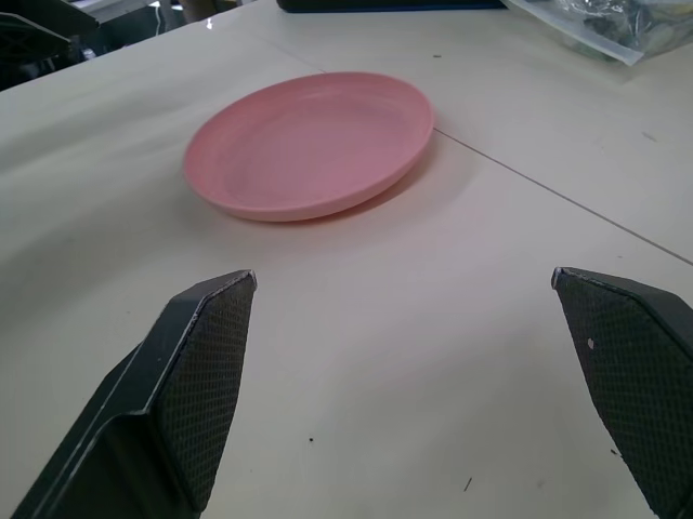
Could you tell me how far apart the surface at (172, 488) and the surface at (213, 423) really are (mm)?

12 mm.

Need depth of the surface at (610, 304) from the camera. Use mm.

81 mm.

how much further back is the surface at (277, 269) compared to the surface at (172, 488)
Use mm.

206 mm.

Estimate how far from the lens the surface at (423, 261) is. Use mm.

255 mm.

Work out how far the surface at (291, 227) is from the camera's viewpoint. Use mm.

298 mm.

What's the distance from my viewpoint to the surface at (213, 423) (mm)?

74 mm.

In the actual world, the surface at (277, 269) is how far from the surface at (610, 304) (mm)?

210 mm.

